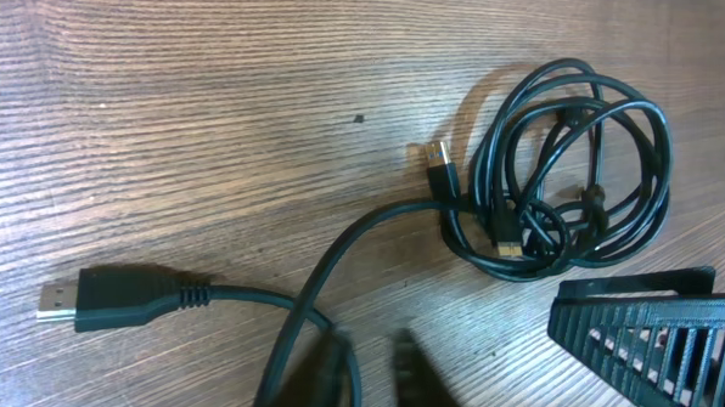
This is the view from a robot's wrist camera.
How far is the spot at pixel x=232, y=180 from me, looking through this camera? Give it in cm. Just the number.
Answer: 16.4
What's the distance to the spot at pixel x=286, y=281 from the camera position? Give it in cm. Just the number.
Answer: 17.9
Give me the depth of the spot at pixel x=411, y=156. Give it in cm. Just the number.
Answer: 20.9
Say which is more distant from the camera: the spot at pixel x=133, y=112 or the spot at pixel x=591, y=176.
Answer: spot at pixel x=591, y=176
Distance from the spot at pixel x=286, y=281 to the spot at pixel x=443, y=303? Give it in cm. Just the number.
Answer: 9.7
